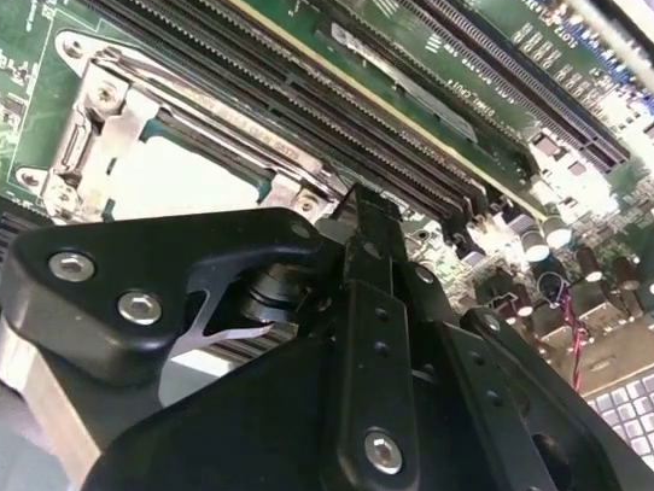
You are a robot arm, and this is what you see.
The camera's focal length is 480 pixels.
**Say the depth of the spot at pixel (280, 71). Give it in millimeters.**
134mm

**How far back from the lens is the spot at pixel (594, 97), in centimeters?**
13.7cm

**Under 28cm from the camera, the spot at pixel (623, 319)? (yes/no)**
Yes

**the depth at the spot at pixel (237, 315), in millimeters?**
109mm

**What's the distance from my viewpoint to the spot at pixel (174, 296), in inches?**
3.1in

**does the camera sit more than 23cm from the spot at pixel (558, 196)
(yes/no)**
No

